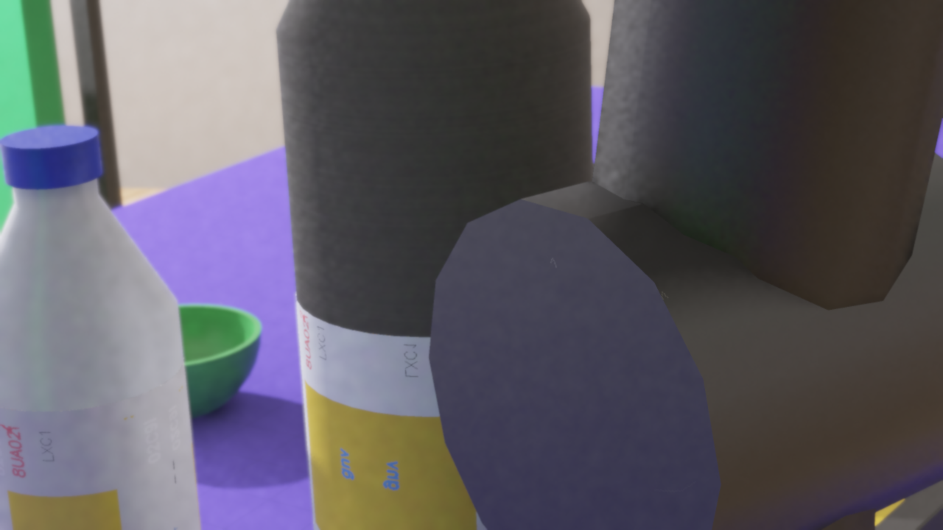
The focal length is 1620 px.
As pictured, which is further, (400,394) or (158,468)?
(158,468)

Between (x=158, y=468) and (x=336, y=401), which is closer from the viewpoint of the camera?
(x=336, y=401)

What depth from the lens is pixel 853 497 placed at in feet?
1.174

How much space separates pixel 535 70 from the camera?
0.421 meters

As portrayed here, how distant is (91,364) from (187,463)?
0.057m

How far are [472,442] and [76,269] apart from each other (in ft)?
0.551

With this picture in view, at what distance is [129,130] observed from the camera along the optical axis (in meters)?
3.669

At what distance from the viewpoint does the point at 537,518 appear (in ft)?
1.225

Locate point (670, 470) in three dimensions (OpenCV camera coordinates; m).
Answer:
(0.041, 0.042, 0.332)

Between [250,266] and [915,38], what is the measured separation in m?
0.715

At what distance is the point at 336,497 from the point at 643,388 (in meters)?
0.158

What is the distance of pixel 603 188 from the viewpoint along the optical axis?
14.03 inches

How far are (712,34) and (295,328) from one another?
59.6 centimetres

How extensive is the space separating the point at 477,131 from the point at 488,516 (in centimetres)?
9.9

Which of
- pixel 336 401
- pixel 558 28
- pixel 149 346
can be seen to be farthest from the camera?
pixel 149 346

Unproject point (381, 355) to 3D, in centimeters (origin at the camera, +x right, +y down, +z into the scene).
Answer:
(-2.5, 2.5, 43.9)

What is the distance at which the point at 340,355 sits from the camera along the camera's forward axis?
0.447 m

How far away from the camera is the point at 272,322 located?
901 mm

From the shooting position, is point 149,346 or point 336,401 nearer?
point 336,401

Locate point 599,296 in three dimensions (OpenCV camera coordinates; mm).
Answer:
(27, 7, 338)

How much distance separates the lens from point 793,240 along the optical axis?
0.334 meters

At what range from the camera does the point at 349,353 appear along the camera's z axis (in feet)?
1.459

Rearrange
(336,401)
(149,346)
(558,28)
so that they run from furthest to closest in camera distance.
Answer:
1. (149,346)
2. (336,401)
3. (558,28)
